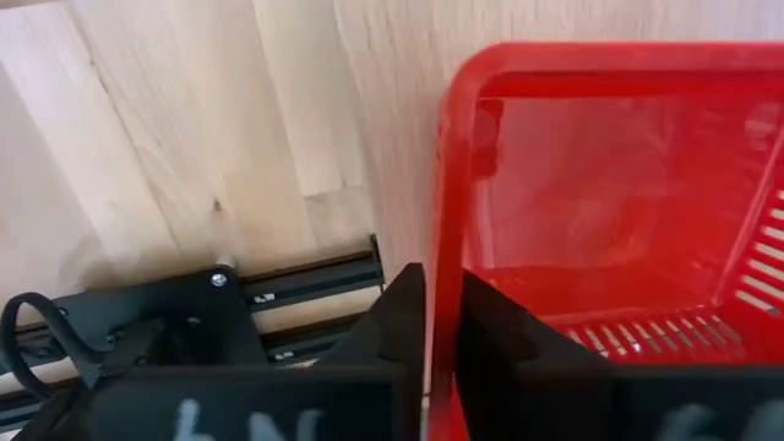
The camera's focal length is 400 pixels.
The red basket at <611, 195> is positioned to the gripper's right.
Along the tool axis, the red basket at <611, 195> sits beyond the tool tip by 5.2 in.
